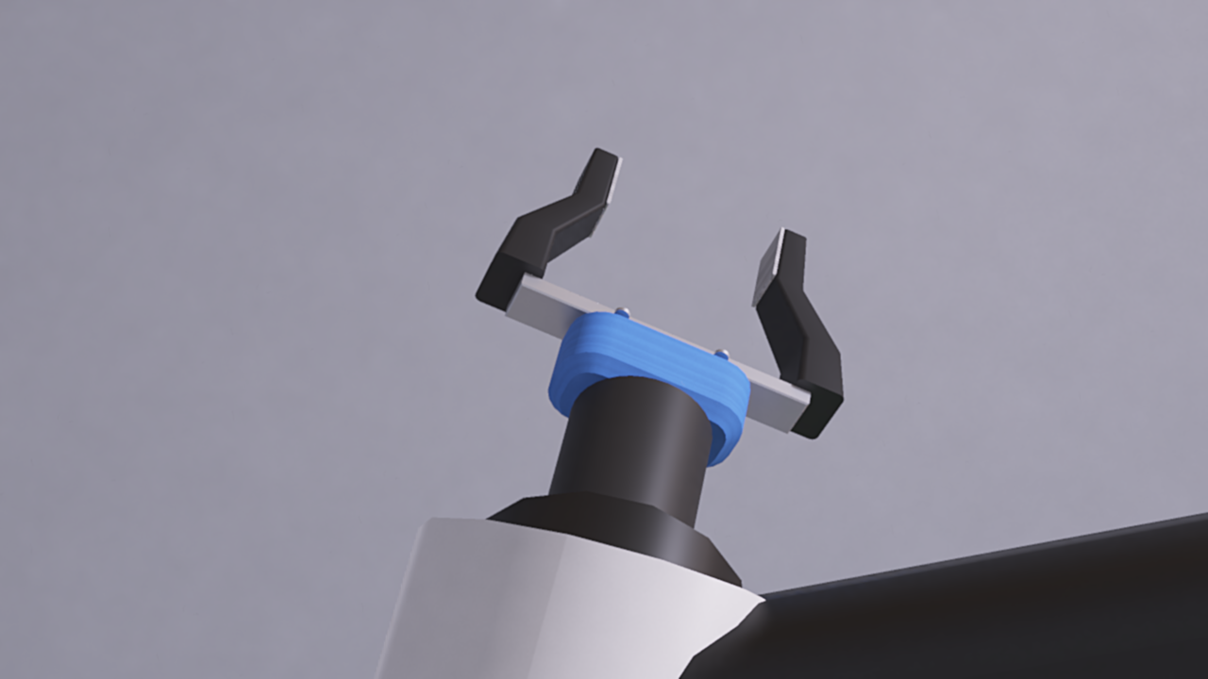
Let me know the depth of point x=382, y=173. 1.98 m
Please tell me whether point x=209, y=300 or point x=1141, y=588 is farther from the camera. point x=209, y=300
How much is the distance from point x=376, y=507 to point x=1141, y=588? 1.42 m
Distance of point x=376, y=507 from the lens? 1.90 m
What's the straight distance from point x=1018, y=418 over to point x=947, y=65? 0.33 m
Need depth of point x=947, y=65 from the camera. 2.01 m
